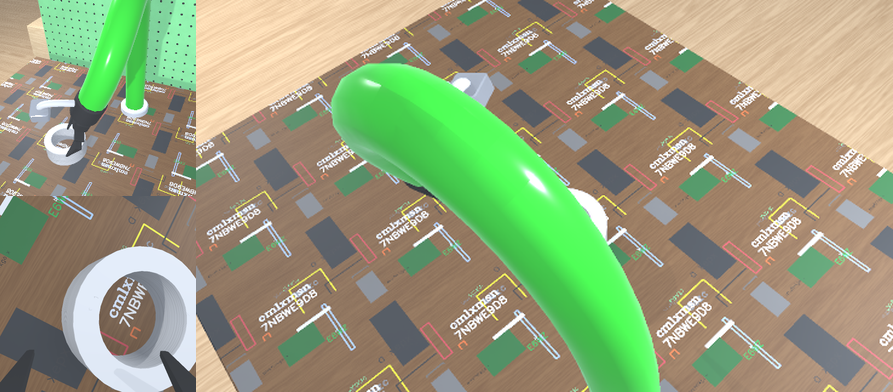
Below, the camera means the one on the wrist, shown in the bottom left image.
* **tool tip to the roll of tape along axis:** 7.8 cm
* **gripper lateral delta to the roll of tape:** 7.0 cm to the right
